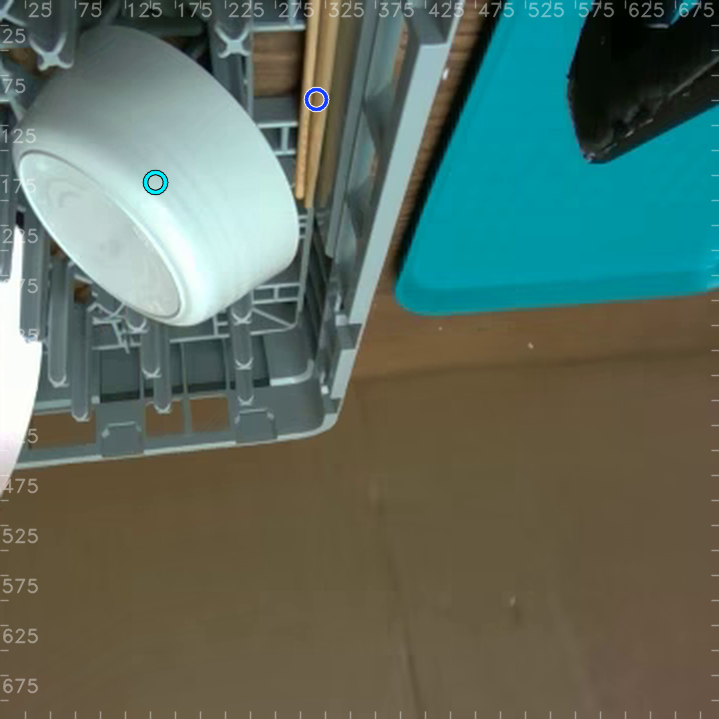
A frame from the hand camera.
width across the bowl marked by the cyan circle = 10.1 centimetres
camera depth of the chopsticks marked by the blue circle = 29.2 centimetres
